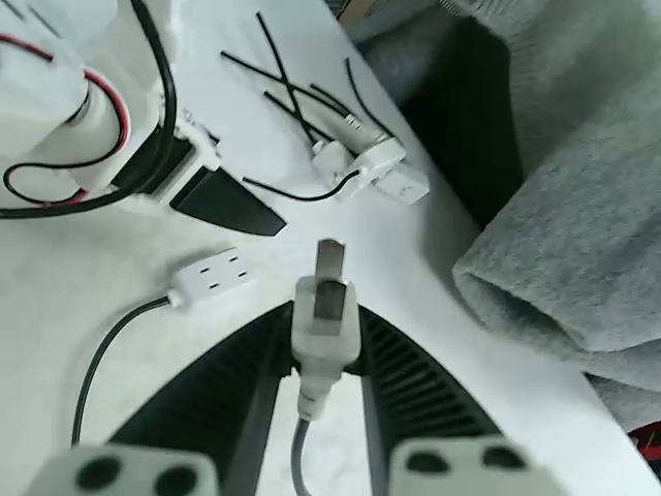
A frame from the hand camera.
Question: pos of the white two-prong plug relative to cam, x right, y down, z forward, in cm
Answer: -0.3, 1.6, 11.7

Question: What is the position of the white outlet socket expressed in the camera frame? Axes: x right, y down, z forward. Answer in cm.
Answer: -8.3, 1.6, 30.3

